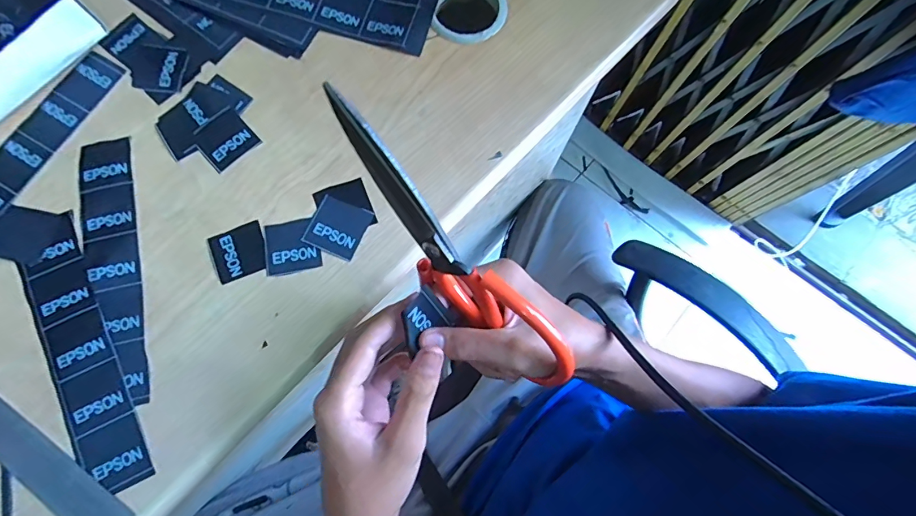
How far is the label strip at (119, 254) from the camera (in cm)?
32.7
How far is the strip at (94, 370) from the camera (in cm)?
31.1
